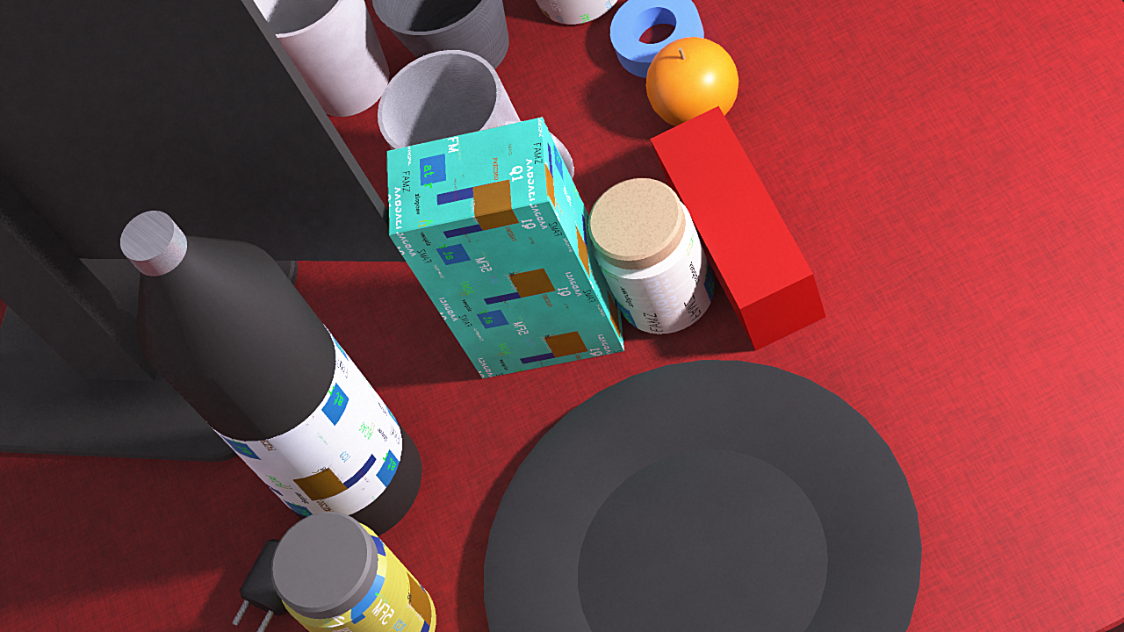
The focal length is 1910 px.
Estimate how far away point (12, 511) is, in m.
1.302
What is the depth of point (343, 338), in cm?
130.0
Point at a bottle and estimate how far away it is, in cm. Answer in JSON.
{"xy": [268, 375], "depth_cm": 104.2}
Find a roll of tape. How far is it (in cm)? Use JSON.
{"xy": [644, 18], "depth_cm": 135.1}
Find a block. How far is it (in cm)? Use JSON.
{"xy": [739, 228], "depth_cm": 119.3}
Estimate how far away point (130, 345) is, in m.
1.280
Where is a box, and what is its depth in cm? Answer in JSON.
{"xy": [503, 247], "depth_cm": 112.0}
